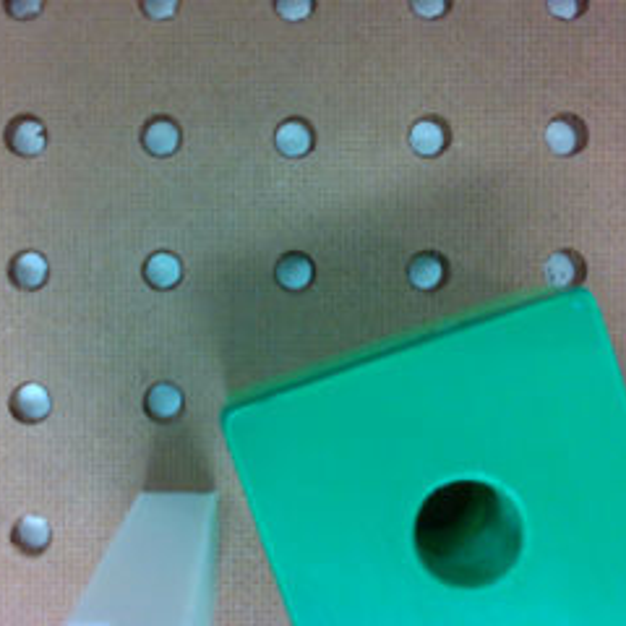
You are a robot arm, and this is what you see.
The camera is 0.152 meters above the work surface.
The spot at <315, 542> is 0.031 meters above the work surface.
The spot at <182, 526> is 0.018 meters above the work surface.
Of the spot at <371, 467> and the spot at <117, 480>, the spot at <117, 480> is lower.
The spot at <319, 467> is 0.031 meters above the work surface.
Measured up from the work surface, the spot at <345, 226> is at 0.000 meters.
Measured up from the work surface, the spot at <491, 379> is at 0.031 meters.
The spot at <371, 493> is 0.031 meters above the work surface.
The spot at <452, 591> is 0.031 meters above the work surface.
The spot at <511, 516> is 0.027 meters above the work surface.
